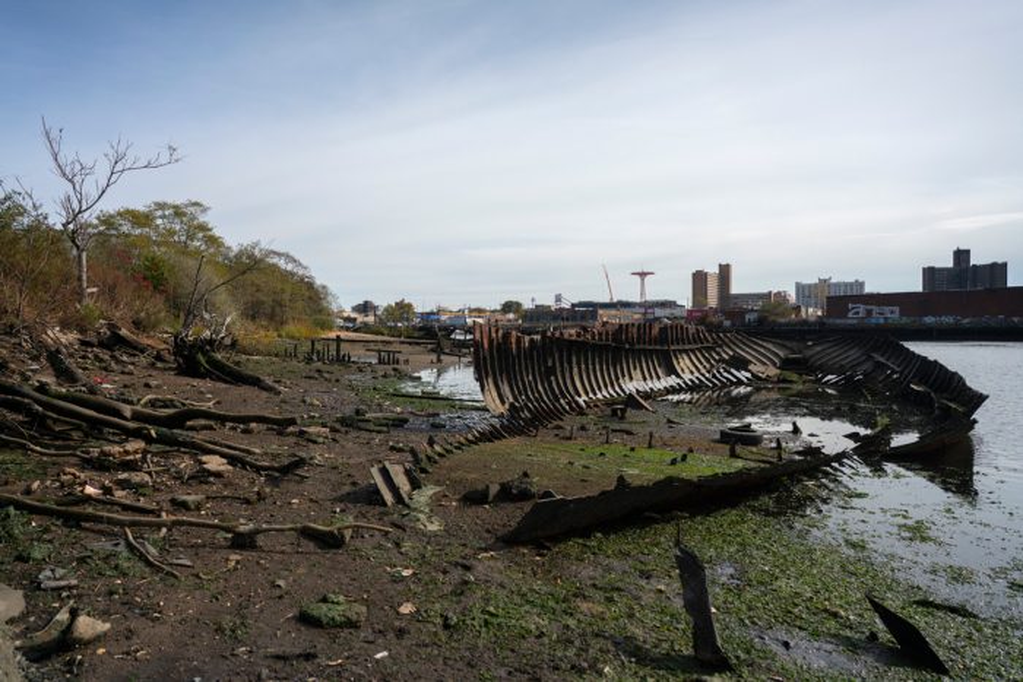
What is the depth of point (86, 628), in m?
4.086
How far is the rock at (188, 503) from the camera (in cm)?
657.8
